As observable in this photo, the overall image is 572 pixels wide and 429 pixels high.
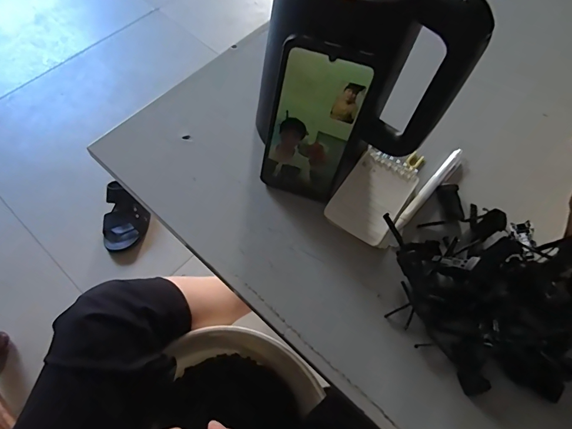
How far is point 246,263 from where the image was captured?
0.389m

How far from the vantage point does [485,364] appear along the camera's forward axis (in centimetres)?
36.3

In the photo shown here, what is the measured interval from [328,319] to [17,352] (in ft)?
2.666

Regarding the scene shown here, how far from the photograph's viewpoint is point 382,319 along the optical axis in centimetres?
38.0

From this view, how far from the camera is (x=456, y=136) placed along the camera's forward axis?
861mm

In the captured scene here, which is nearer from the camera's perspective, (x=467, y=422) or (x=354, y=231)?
(x=467, y=422)

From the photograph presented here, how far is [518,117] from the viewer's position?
78.2 cm

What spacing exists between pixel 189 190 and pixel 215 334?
24.0 cm

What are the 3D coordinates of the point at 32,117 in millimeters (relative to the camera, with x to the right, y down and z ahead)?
(-774, -295, 1106)

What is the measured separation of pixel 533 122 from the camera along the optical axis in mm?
768

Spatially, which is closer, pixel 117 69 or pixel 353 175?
pixel 353 175

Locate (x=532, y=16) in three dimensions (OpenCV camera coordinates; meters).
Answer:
(0.449, -0.364, 0.748)

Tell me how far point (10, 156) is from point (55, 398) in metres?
0.902

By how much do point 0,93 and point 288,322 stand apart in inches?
49.43

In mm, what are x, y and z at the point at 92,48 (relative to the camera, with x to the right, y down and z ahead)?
(-682, -586, 1298)

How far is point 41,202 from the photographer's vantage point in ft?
3.259

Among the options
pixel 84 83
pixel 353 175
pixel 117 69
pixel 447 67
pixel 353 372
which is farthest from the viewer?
pixel 117 69

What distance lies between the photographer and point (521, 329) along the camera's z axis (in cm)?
36.7

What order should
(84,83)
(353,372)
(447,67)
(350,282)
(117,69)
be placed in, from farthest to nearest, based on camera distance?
1. (117,69)
2. (84,83)
3. (350,282)
4. (353,372)
5. (447,67)

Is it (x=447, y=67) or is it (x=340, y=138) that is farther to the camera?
(x=340, y=138)

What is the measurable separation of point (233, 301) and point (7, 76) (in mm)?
1134

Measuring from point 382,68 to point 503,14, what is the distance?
61.8 centimetres

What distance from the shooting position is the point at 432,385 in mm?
359
